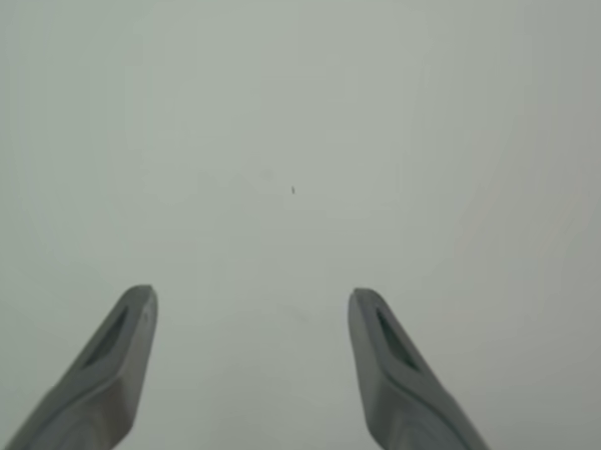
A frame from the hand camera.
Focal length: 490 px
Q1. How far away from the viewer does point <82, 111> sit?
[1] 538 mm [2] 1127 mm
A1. 1

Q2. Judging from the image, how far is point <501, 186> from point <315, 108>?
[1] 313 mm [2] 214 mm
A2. 2

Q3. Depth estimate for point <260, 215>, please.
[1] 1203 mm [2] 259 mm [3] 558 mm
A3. 3

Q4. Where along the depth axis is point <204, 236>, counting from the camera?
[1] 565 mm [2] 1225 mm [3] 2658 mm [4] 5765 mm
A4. 1

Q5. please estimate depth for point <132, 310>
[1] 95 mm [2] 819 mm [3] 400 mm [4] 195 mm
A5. 1

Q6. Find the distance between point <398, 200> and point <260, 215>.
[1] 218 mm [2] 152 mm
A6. 2

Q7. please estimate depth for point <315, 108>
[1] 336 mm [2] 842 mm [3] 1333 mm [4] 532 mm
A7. 4

